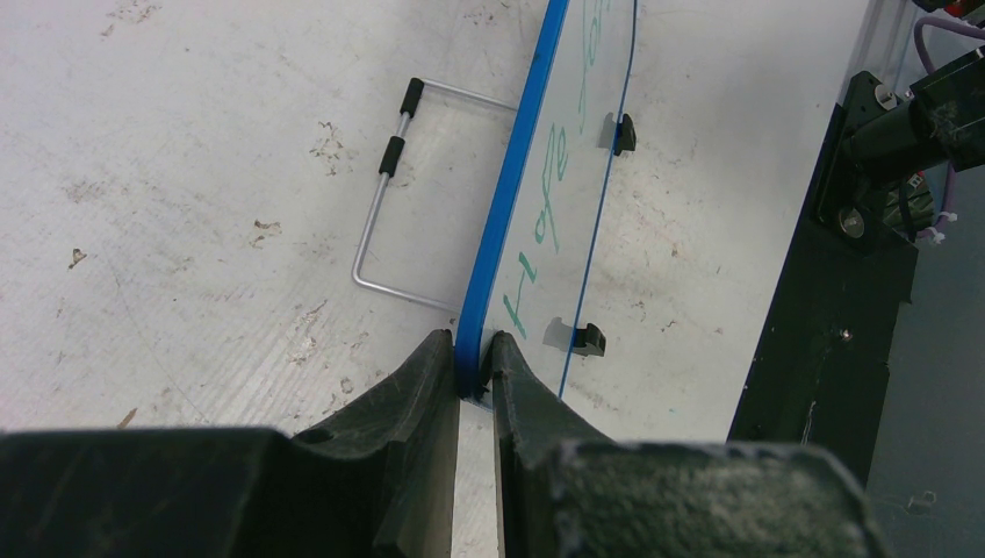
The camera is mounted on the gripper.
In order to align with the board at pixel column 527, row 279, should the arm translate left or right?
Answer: Right
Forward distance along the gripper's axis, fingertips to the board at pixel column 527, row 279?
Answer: Roughly 0.026 metres
